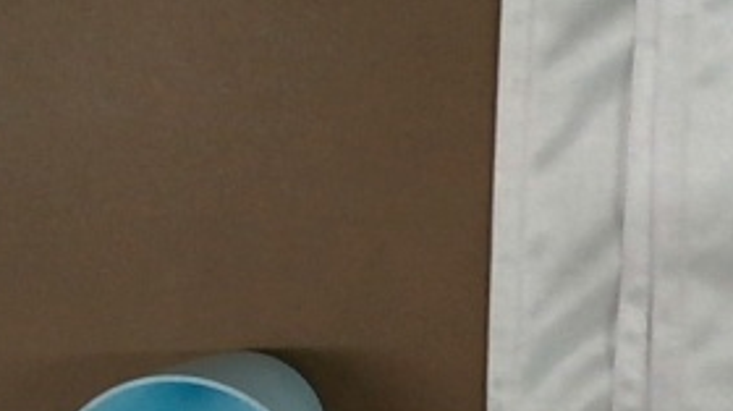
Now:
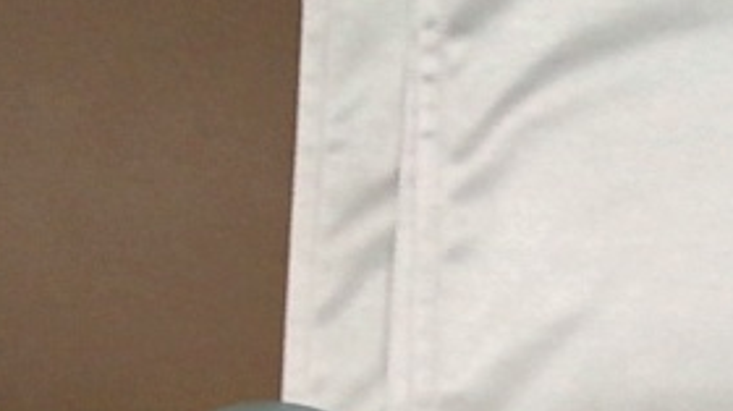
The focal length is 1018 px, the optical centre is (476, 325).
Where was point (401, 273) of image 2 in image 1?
[641, 103]
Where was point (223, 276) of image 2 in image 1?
[415, 115]
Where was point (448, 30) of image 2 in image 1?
out of view
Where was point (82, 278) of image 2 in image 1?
[235, 125]
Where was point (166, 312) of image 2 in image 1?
[343, 164]
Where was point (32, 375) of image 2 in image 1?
[178, 249]
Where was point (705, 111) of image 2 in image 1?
out of view
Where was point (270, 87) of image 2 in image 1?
out of view
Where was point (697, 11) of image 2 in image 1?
out of view
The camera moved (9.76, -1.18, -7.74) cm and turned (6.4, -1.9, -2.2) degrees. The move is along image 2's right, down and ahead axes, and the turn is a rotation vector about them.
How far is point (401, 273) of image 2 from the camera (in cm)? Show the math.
In image 1: (641, 103)
Lens distortion: small
Corrected for the turn = (641, 103) rotated by (-6.4, 1.9, 2.2) degrees = (679, 226)
Parallax in x = 679 - 401 = 278 px
Pixels from centre = 679 - 476 = 203 px
Depth = (focal length * move right - pixels from centre * move ahead) / parallax = (1018 * 9.76 - 203 * (-7.74)) / 278 = (9935.68 - (-1571.22)) / 278 = 11506.9 / 278 = 41.4 cm
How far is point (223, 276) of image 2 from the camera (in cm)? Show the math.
In image 1: (415, 115)
Lens distortion: small
Corrected for the turn = (415, 115) rotated by (-6.4, 1.9, 2.2) degrees = (455, 230)
Parallax in x = 455 - 223 = 232 px
Pixels from centre = 455 - 476 = -21 px
Depth = (focal length * move right - pixels from centre * move ahead) / parallax = (1018 * 9.76 - (-21) * (-7.74)) / 232 = (9935.68 - 162.54) / 232 = 9773.14 / 232 = 42.1 cm
